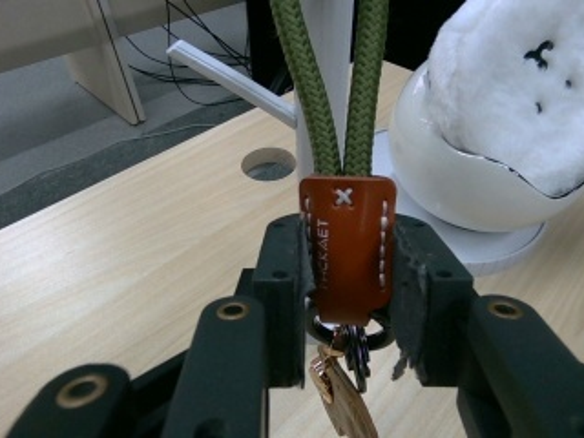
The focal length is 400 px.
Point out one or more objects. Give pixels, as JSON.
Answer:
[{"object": "brown charm", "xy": [345, 404]}]

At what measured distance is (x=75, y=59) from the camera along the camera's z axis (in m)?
1.649

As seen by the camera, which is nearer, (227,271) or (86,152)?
(227,271)

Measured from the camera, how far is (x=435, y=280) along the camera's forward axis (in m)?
0.068

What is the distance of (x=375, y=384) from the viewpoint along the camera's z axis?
21.7 cm

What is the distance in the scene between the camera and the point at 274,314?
0.072 meters

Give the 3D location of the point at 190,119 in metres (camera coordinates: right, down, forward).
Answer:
(-0.396, -0.392, 1.585)

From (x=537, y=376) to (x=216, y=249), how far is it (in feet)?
0.841

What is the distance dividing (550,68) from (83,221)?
33.7 cm

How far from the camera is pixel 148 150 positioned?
145.1 centimetres

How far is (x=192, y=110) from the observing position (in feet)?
5.362

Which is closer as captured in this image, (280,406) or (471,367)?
(471,367)

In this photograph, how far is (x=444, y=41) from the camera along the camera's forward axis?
206 mm

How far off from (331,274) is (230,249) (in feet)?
0.676

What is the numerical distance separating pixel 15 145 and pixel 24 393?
5.126 ft

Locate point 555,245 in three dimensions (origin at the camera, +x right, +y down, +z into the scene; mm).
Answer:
(196, 20, 282)

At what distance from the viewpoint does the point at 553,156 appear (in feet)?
0.726

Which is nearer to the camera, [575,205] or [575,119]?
[575,119]
